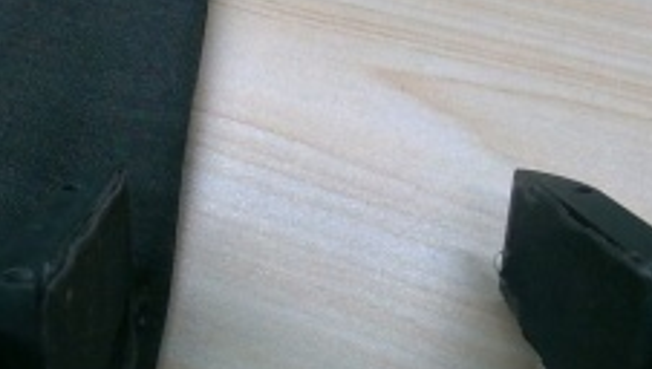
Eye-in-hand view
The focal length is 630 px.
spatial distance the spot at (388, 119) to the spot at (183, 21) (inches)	2
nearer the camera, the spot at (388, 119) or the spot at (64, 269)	spot at (64, 269)
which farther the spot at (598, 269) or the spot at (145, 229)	spot at (145, 229)
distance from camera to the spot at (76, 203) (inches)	3
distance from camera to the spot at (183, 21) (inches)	5
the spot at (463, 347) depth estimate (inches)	4
